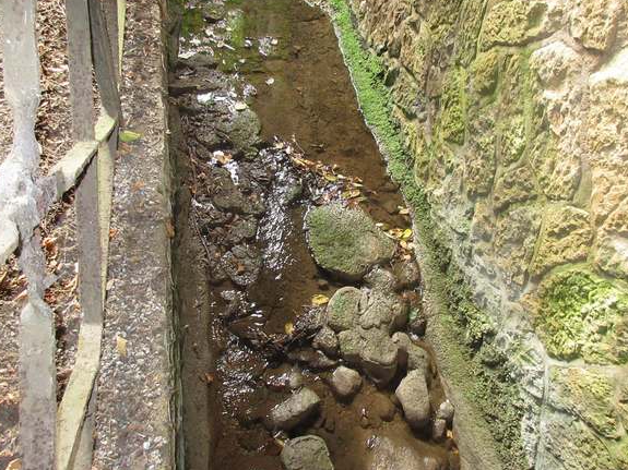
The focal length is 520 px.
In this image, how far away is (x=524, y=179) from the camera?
6.98 feet

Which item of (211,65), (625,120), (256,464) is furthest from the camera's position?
(211,65)

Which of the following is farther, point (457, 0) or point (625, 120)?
point (457, 0)

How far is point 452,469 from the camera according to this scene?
2525 millimetres

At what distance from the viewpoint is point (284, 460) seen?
90.2 inches

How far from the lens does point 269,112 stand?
374 cm

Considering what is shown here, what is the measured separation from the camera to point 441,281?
9.70ft

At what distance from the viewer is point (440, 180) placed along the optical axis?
3021 millimetres

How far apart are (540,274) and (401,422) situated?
3.42 feet

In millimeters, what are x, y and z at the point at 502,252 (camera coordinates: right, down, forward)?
(847, 78, 2327)

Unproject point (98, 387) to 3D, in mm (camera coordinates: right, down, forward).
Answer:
(-713, 506, 1737)

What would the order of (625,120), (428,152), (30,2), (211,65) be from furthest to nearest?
(211,65), (428,152), (625,120), (30,2)

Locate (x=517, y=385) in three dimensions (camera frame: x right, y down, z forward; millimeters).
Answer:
(884, 655, 2263)

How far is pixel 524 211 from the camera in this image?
214cm

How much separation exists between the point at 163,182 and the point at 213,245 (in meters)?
0.63

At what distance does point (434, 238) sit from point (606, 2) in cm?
165

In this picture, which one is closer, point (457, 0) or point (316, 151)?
point (457, 0)

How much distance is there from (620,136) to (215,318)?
6.57 feet

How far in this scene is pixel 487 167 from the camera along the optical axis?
2.44m

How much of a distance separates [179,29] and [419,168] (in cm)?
231

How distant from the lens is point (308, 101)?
3894 millimetres

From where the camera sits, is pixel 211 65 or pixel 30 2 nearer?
pixel 30 2

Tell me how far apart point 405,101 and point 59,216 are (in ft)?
7.76
